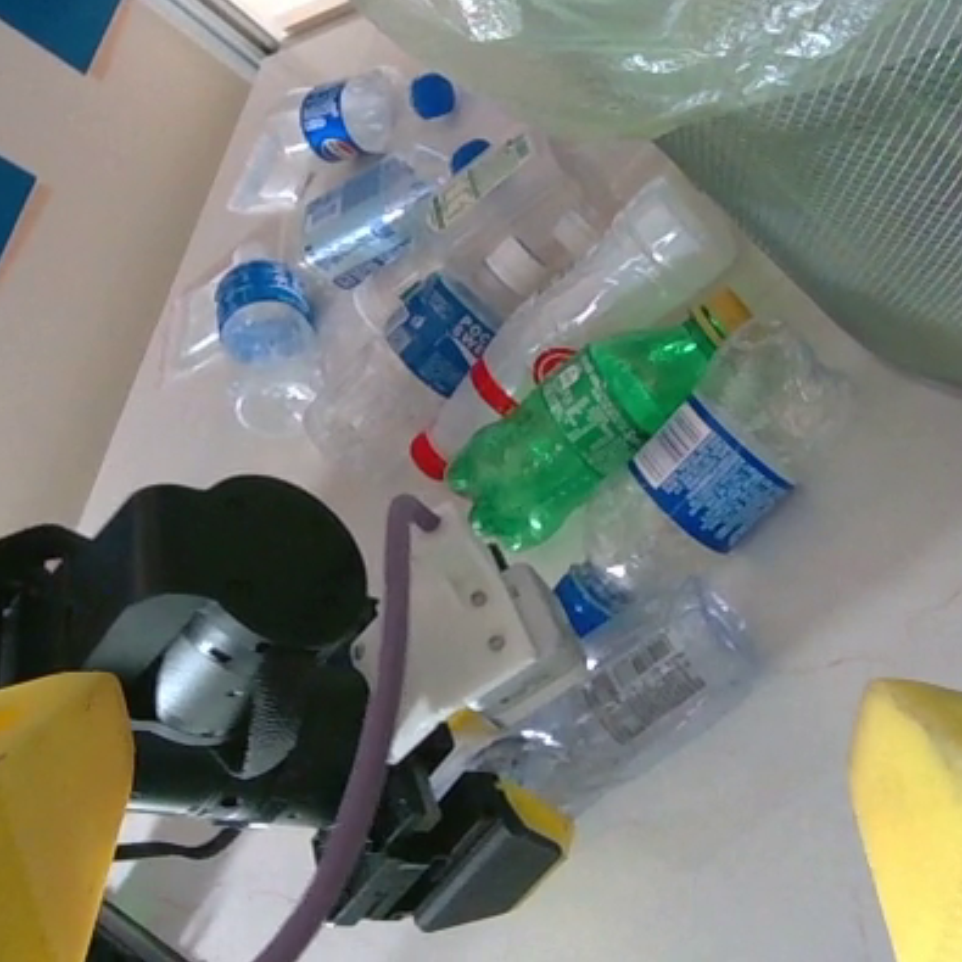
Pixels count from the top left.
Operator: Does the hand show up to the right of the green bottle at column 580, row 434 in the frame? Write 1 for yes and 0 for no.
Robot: 0
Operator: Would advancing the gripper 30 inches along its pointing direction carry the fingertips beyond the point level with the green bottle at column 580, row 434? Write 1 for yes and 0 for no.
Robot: 1
